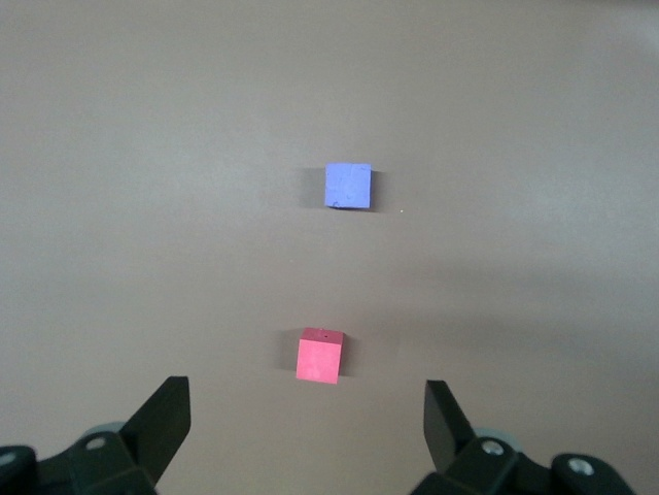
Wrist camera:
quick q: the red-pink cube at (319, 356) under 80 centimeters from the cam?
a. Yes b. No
a. Yes
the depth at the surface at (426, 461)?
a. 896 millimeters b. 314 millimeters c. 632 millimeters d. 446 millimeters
c. 632 millimeters
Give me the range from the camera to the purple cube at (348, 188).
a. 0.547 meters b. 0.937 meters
a. 0.547 meters
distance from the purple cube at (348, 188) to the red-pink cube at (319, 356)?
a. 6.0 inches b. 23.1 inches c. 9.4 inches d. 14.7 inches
c. 9.4 inches
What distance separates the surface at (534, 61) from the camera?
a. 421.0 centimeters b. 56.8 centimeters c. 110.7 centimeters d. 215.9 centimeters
b. 56.8 centimeters
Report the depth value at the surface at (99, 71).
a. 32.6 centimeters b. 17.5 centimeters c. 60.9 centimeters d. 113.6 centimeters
c. 60.9 centimeters
